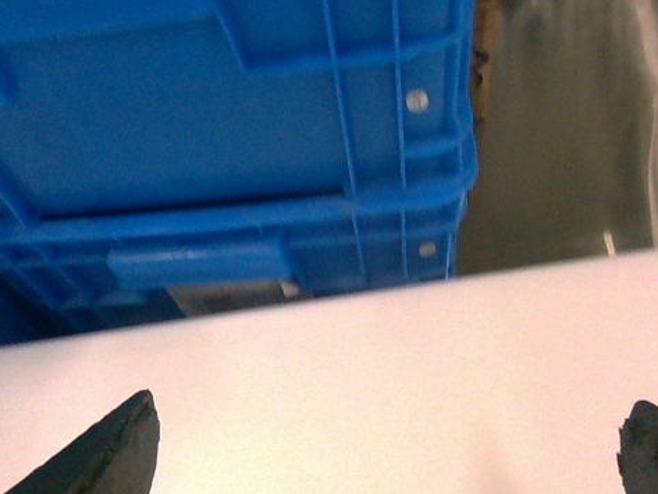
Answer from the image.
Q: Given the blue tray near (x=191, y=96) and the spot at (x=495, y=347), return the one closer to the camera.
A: the blue tray near (x=191, y=96)
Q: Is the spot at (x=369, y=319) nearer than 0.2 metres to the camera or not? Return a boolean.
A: false
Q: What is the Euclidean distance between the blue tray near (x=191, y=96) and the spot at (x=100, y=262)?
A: approximately 0.146 metres
